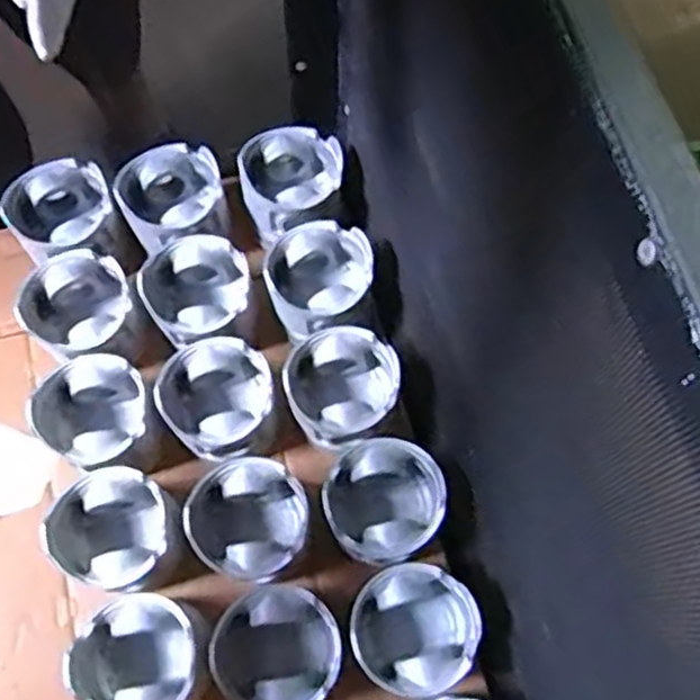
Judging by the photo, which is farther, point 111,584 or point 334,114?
point 334,114

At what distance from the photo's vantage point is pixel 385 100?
56.4 centimetres

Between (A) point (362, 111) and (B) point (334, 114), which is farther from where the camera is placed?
(B) point (334, 114)

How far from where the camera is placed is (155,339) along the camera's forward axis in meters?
0.709

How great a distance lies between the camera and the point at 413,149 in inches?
20.90

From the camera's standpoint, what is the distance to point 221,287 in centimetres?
69.2

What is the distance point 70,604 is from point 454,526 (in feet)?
1.090

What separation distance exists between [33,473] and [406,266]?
37.7cm

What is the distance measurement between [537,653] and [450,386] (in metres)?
0.204

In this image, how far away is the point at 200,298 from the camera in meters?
0.684

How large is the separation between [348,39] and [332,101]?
0.090 metres

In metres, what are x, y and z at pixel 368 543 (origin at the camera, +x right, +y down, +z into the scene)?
(0.014, 0.148, 0.567)

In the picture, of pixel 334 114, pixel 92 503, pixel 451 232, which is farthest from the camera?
pixel 334 114

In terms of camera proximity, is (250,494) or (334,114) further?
(334,114)

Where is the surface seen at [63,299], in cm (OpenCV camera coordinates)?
(-25.8, -4.4, 67.5)

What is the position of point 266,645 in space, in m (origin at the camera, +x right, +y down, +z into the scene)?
(-0.068, 0.238, 0.594)

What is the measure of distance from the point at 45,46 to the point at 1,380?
388 millimetres

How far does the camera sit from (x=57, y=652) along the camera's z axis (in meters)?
0.607

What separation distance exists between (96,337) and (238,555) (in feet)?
0.740

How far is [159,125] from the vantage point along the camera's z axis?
872mm

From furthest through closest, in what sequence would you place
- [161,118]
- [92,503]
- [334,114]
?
[161,118] → [334,114] → [92,503]

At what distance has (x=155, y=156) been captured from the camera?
0.686 meters

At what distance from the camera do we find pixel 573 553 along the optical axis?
1.418ft
